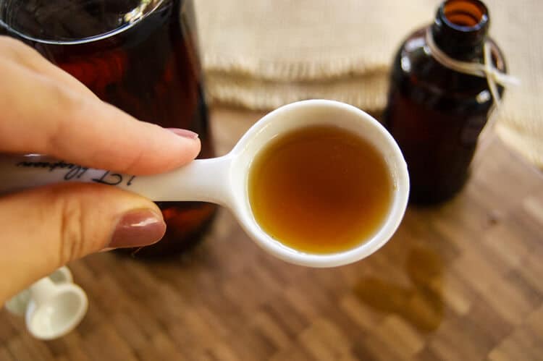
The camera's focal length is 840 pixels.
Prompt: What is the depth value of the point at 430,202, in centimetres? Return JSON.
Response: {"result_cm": 25.5}

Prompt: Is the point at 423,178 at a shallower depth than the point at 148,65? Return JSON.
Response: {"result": false}

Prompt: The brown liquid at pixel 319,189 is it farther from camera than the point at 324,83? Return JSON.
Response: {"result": false}

